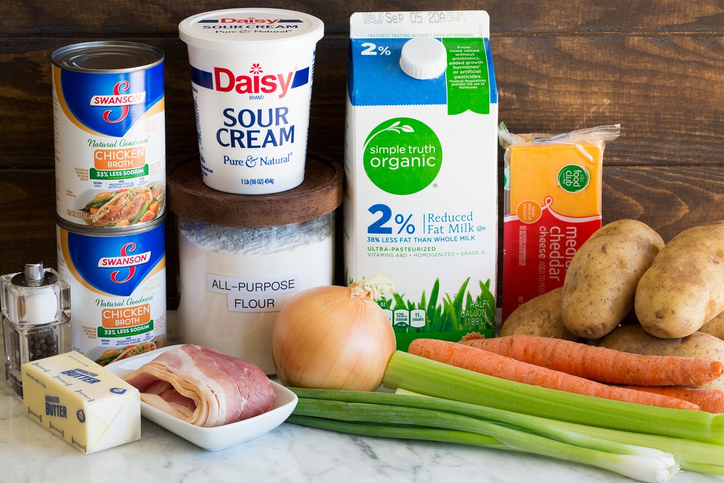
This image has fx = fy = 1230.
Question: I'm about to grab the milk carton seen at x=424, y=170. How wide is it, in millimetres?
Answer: 99 millimetres

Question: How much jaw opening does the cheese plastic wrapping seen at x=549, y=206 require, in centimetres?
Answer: 6.9 centimetres

